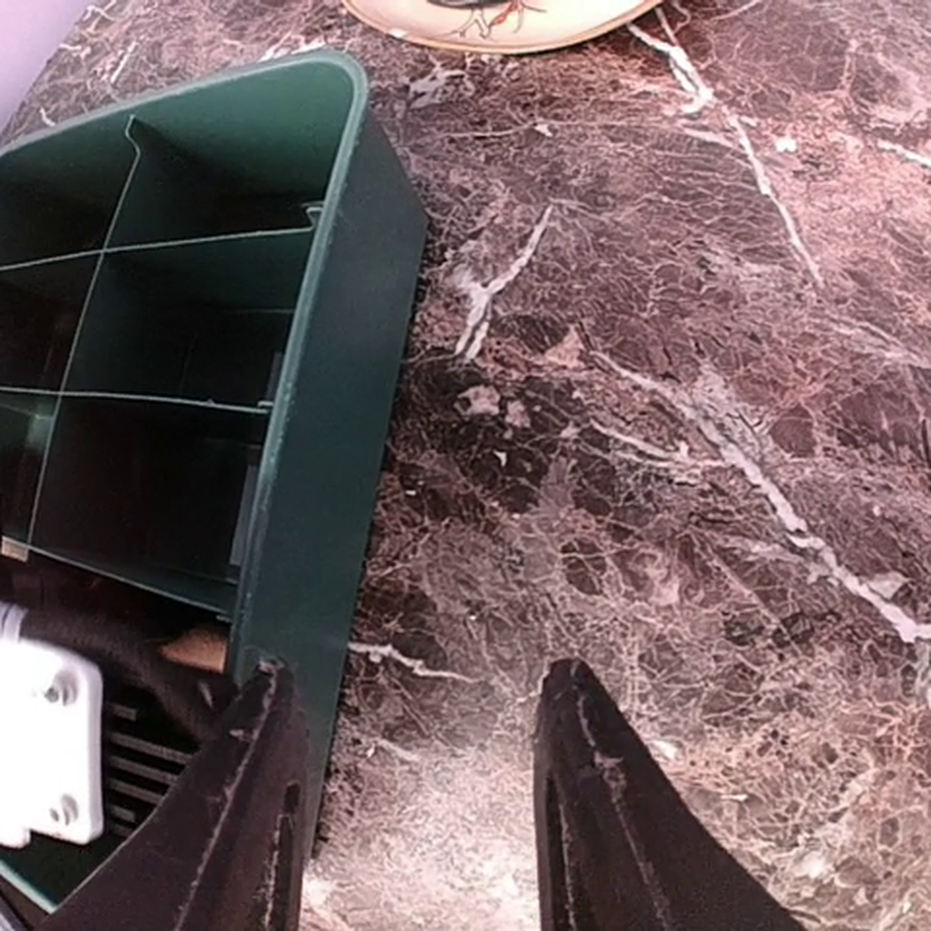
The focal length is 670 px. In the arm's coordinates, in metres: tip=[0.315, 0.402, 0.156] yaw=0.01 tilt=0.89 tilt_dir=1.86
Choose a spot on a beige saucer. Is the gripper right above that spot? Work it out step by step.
Beige saucer: at (509, 28)
Going straight down, the gripper lands at: (565, 654)
Offset right in the image ≈ -0.001 m
Offset up in the image ≈ 0.261 m
Image right, in the arm's axes = (cos(yaw), sin(yaw)) = (cos(0.01), sin(0.01)) = (1.000, 0.010)
Image up, in the arm's axes = (-sin(yaw), cos(yaw)) = (-0.010, 1.000)
Move = offset right × image right + offset up × image up = -0.001 × (1.000, 0.010) + 0.261 × (-0.010, 1.000) = (-0.004, 0.261) m
New position = tip + move = (0.315, 0.402) + (-0.004, 0.261) = (0.311, 0.663) m
Length of the move = √((-0.004)² + 0.261²) = 0.261 m
Lined up (within 0.02 m)? 0.261 ≥ 0.02, so no
